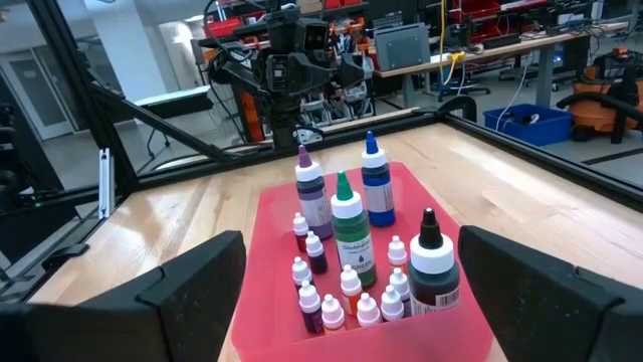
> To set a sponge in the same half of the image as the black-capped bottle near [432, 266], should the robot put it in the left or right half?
Right
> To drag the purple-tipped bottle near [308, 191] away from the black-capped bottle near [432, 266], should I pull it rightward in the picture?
No
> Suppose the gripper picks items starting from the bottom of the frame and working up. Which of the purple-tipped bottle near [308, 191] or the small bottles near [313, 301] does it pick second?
The purple-tipped bottle
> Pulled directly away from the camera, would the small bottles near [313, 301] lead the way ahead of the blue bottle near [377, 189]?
No
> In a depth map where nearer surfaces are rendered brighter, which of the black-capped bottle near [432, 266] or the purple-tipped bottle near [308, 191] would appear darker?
The purple-tipped bottle
